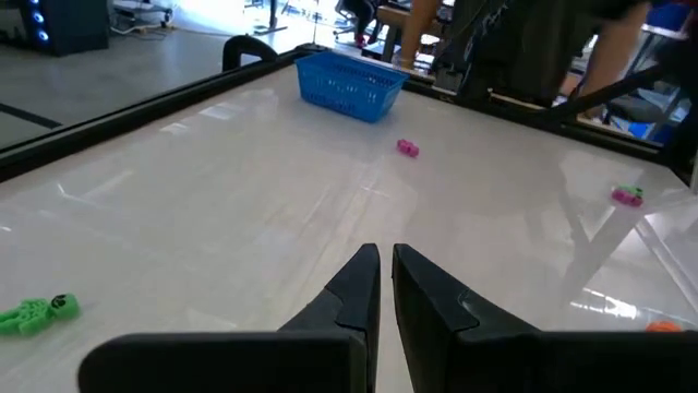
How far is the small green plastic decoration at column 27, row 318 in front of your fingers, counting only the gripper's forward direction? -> ~2.6 in
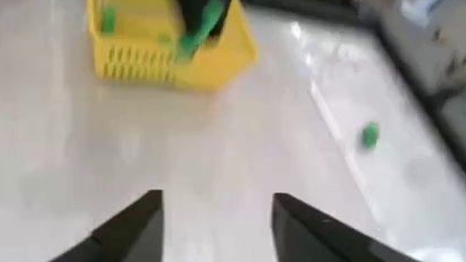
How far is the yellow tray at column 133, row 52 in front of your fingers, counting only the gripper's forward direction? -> ~8.7 in
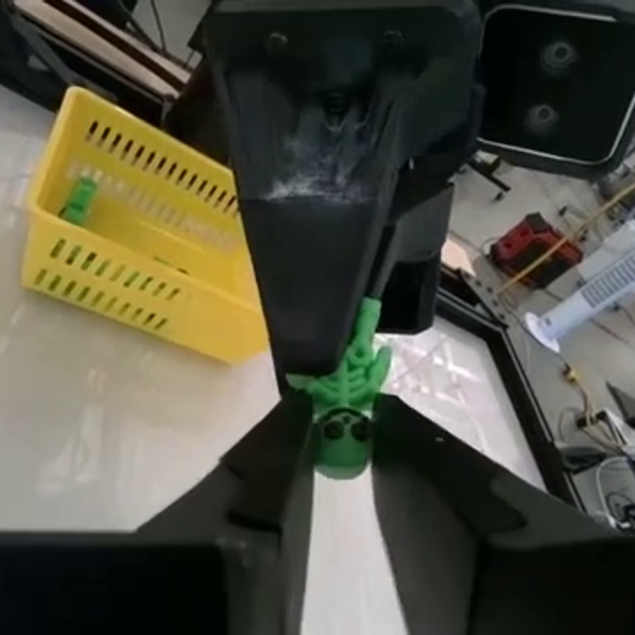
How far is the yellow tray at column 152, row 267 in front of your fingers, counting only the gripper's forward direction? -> ~6.5 in
